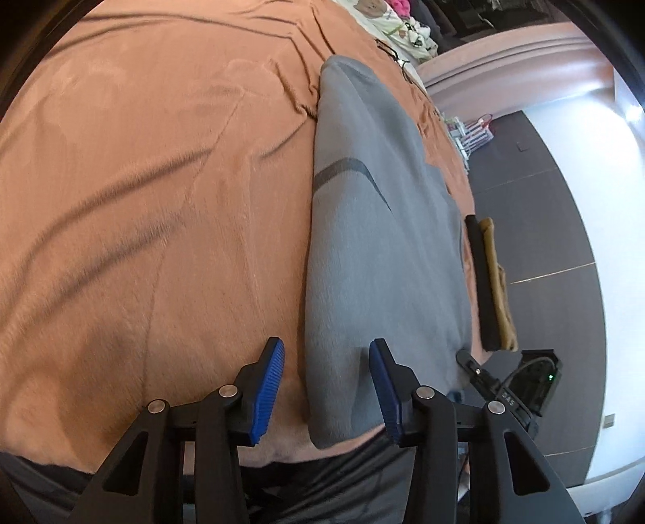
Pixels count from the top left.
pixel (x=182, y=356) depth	8 centimetres
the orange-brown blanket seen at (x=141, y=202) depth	8 centimetres
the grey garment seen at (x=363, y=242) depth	14 centimetres
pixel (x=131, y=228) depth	7 centimetres
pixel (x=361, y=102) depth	19 centimetres
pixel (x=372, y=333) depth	13 centimetres
